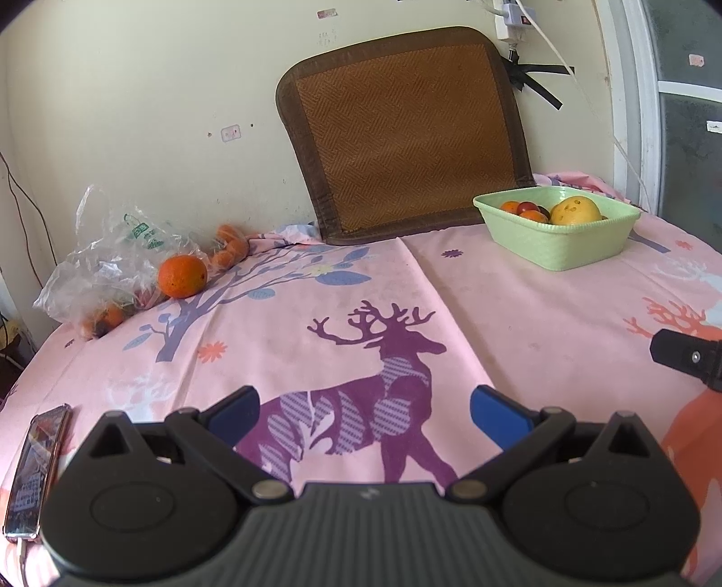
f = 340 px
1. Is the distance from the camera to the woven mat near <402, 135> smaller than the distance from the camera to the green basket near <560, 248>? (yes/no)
no
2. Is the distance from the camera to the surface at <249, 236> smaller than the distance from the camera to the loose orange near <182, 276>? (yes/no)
no
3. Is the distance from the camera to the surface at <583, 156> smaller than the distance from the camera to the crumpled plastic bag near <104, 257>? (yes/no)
no
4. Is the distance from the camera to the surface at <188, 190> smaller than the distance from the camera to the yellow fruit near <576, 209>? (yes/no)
no
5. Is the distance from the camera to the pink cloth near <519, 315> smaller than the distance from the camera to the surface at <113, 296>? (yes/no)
yes
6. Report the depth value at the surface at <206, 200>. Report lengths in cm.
Depth: 53.8cm.
